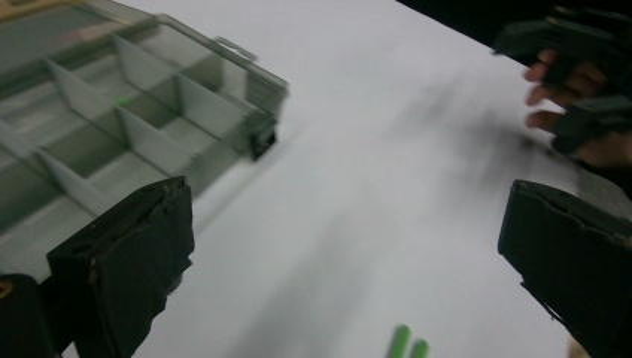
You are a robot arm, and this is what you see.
Query: In terms of depth, which comes first from the camera: the box at <127, 112> or point <570, 234>? Return JSON.
Result: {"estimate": "point <570, 234>"}
Query: camera distance: point <215, 151> less than point <391, 36>? Return JSON.
Result: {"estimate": true}
Query: What's the camera depth reading for point <564, 73> (centimetres)? Roughly is fine. Return JSON.
Result: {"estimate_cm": 27}
Query: Which is more close to camera, point <307, 227> or point <462, 188>? Return JSON.
Result: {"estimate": "point <307, 227>"}
Query: If you measured straight from point <462, 188> to the box at <127, 112> with a ruler, what would you get (centimetres)? Roughly is fine. Return JSON.
Result: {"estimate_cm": 26}
Query: Report the depth value at point <122, 190>. Use centimetres. Roughly is fine. Return JSON.
Result: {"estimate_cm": 21}
